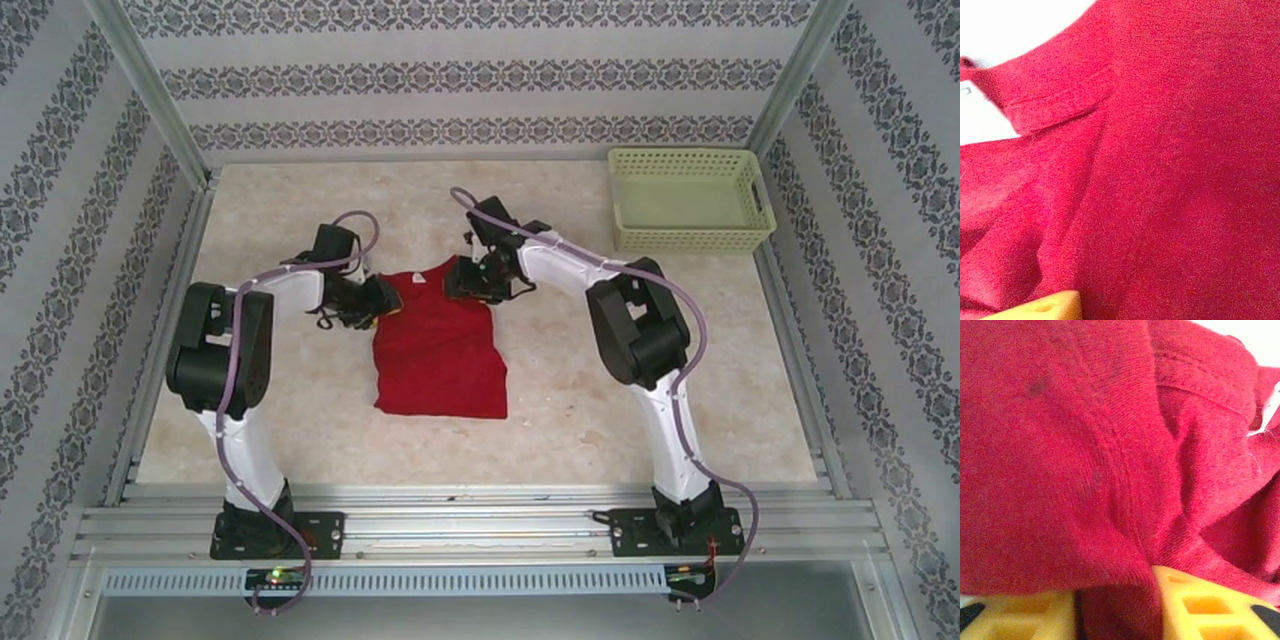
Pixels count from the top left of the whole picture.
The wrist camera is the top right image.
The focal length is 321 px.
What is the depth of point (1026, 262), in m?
0.113
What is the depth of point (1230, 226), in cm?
7.8
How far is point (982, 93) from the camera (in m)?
0.115
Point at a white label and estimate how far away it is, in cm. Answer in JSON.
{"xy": [972, 118], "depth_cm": 11.7}
